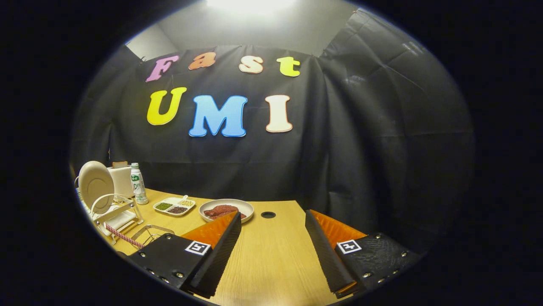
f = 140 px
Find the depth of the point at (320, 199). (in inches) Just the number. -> 31.1
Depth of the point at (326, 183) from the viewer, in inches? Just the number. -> 31.6
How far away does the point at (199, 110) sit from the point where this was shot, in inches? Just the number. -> 28.6
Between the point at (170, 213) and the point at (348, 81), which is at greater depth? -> point at (348, 81)
